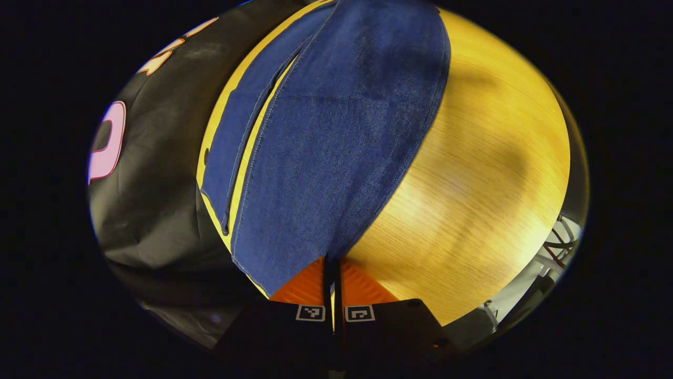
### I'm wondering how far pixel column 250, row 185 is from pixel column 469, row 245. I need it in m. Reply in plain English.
About 0.254 meters.

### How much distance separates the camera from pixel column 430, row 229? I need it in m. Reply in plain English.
Looks like 0.098 meters.

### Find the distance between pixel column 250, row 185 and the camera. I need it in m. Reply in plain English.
0.214 meters.

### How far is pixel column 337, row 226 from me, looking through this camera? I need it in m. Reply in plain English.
The depth is 0.138 meters.

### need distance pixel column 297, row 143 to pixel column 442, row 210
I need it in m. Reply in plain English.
~0.144 meters

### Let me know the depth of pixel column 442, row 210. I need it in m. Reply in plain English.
0.093 meters.

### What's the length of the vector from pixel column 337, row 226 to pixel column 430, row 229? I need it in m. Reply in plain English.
I'd say 0.074 meters.

